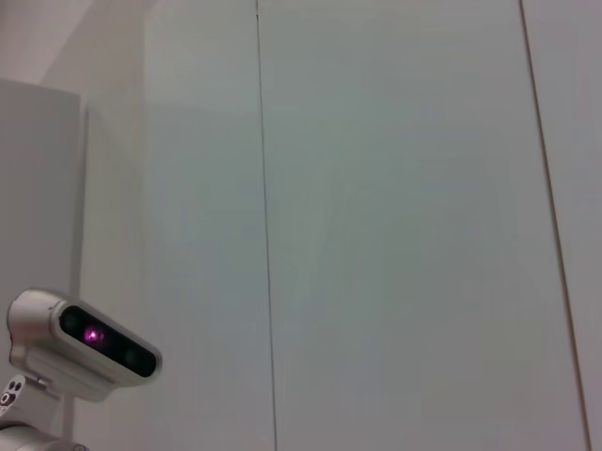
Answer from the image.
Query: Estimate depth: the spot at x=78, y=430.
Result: 112.7 centimetres
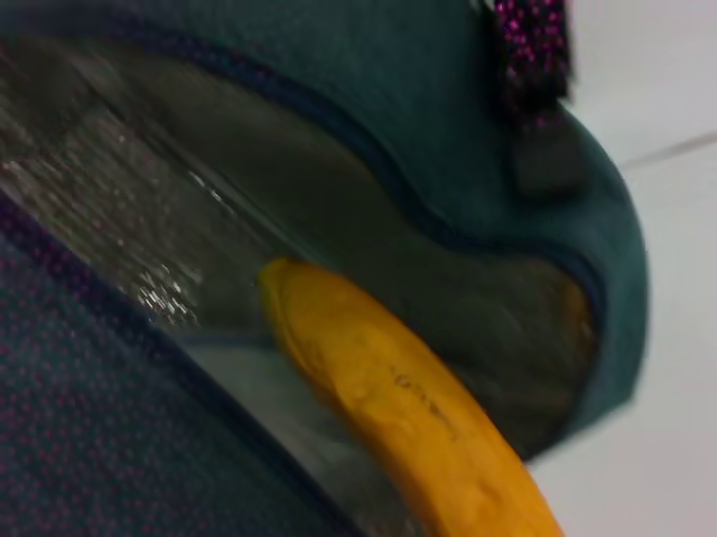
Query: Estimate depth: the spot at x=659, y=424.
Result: 38.4 centimetres
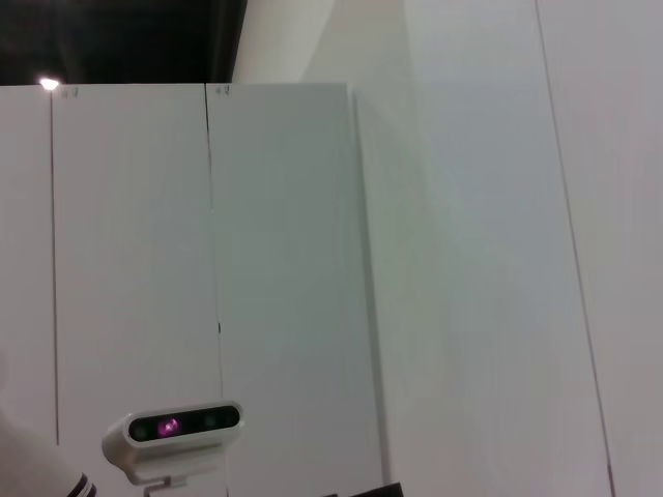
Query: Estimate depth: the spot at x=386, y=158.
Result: 128.0 centimetres
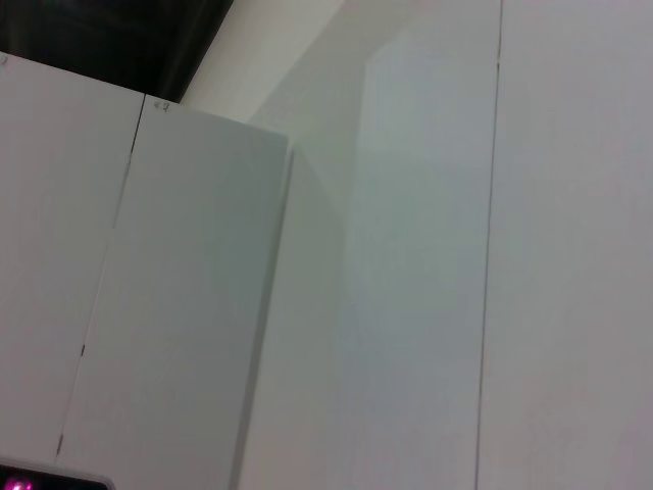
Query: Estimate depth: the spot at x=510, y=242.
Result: 66.0 centimetres
